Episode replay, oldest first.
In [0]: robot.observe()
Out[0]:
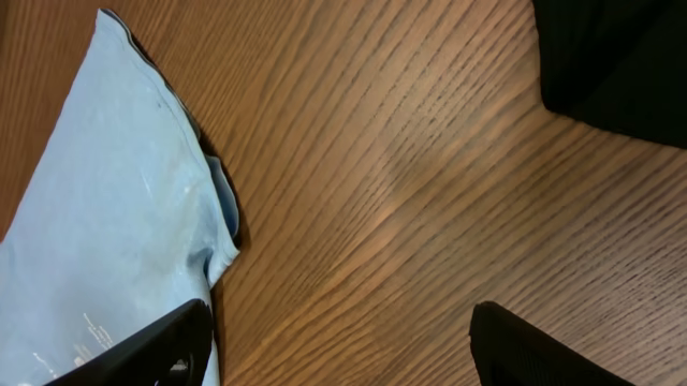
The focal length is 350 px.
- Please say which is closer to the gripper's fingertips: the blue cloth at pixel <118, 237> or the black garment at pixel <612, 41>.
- The black garment.
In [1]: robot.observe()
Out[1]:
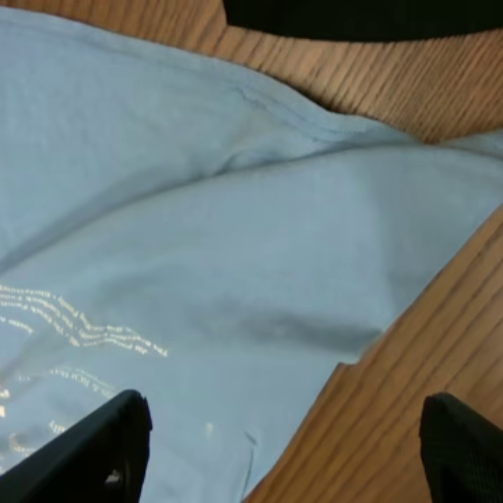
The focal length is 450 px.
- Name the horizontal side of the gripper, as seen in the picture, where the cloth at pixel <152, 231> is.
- Left.
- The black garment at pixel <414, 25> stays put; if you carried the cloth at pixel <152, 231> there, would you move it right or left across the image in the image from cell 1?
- Right.
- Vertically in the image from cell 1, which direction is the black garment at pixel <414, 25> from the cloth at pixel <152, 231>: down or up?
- Up.
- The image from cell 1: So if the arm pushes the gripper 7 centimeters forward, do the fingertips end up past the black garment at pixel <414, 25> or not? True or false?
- False.
